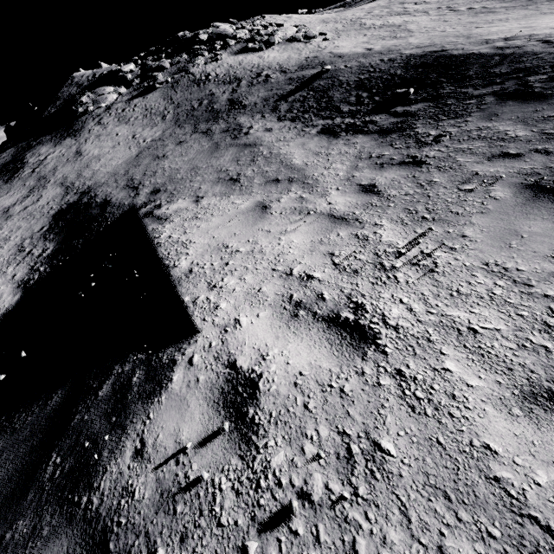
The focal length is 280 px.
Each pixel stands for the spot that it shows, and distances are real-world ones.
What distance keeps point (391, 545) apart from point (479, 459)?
0.64 metres

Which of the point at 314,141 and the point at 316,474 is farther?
the point at 314,141

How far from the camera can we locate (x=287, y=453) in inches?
67.1

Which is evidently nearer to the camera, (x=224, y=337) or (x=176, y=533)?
(x=176, y=533)

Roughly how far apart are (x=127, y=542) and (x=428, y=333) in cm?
237

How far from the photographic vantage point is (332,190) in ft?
17.0

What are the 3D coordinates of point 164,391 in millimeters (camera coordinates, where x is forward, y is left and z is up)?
(2238, 906, -927)

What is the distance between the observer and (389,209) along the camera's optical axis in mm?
4090

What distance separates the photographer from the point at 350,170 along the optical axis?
5.66 m

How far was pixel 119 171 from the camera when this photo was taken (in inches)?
425

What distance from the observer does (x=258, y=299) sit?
286 centimetres

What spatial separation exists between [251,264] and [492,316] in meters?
2.46

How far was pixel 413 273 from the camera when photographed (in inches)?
110

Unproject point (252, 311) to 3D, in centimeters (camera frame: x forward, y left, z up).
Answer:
(273, 24, -34)

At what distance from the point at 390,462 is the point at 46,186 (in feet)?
48.7

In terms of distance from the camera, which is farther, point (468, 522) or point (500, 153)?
point (500, 153)

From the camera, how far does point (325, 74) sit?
12203 mm

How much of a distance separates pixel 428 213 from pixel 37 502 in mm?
4813

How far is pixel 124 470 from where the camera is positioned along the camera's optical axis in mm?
1872

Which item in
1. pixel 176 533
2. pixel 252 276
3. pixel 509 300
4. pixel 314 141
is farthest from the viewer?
pixel 314 141

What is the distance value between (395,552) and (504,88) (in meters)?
8.69

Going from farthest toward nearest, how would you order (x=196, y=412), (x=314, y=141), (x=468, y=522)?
(x=314, y=141)
(x=196, y=412)
(x=468, y=522)

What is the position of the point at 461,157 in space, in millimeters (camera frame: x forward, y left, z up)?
(4602, -3070, 1977)
